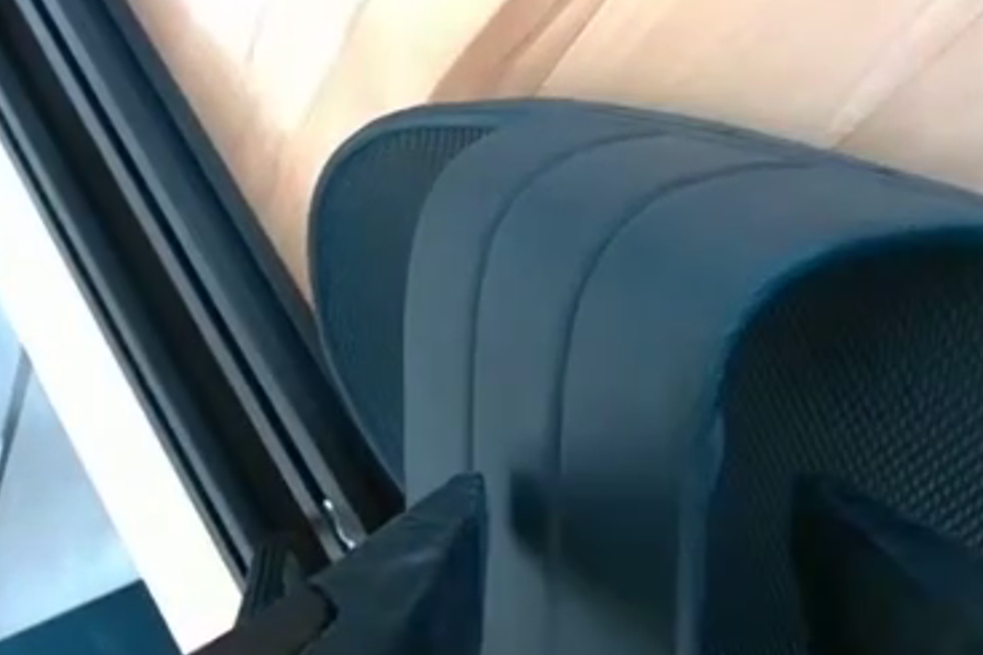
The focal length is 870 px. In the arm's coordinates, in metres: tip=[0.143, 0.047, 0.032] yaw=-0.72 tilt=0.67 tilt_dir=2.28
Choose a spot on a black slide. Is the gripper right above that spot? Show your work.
Black slide: at (850, 380)
Spot straight below the gripper: (619, 513)
Offset right in the image: about 0.018 m
Offset up in the image: about 0.014 m
Image right, in the arm's axes = (cos(yaw), sin(yaw)) = (cos(-0.72), sin(-0.72)) = (0.752, -0.659)
Image up, in the arm's axes = (-sin(yaw), cos(yaw)) = (0.659, 0.752)
Move = offset right * image right + offset up * image up = 0.018 * (0.752, -0.659) + 0.014 * (0.659, 0.752) = (0.023, -0.001) m
New position = tip + move = (0.143, 0.047) + (0.023, -0.001) = (0.166, 0.046) m
Length of the move = sqrt(0.023^2 + (-0.001)^2) = 0.023 m
Lined up (within 0.02 m)? 0.023 >= 0.02, so no
